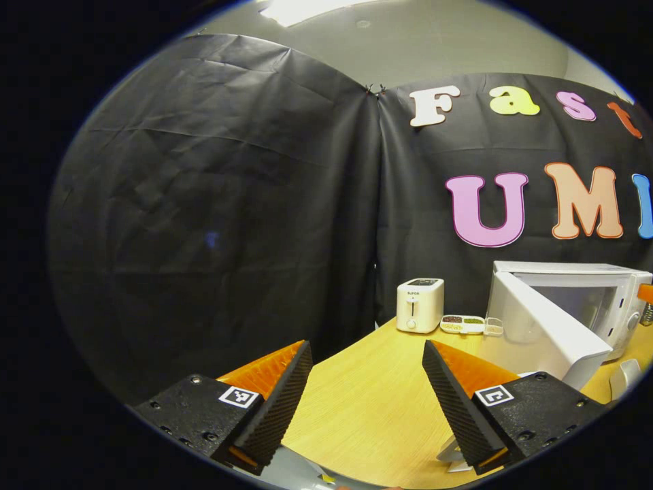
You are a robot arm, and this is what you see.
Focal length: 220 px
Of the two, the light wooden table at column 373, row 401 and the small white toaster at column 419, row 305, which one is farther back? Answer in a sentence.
The small white toaster is more distant.
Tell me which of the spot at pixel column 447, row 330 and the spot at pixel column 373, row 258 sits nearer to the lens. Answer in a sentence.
The spot at pixel column 447, row 330 is closer to the camera.
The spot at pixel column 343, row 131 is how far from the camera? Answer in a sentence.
It's about 752 mm away.
